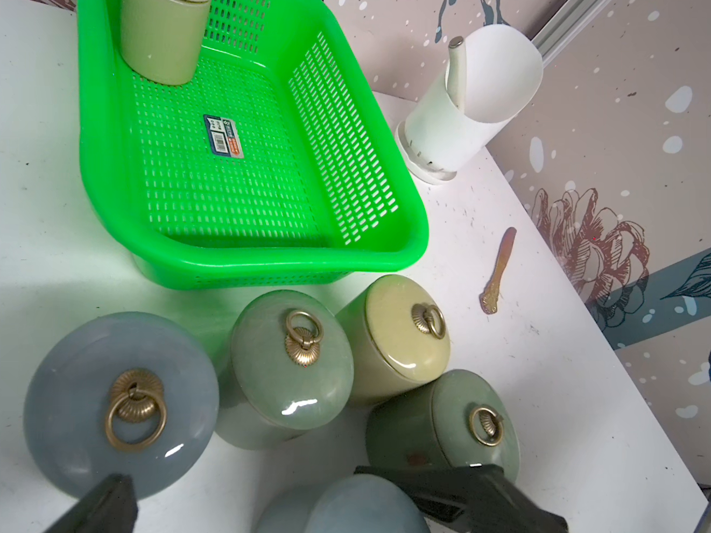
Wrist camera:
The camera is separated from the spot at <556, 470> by 42.4 centimetres.
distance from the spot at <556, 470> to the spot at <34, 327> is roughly 50.6 centimetres
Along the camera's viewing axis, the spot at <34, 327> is 20.4 centimetres out.
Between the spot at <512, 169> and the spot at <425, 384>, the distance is 68.1 centimetres.
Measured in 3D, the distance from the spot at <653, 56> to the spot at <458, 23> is 30.1 centimetres.
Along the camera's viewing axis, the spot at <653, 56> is 65.9 centimetres out.
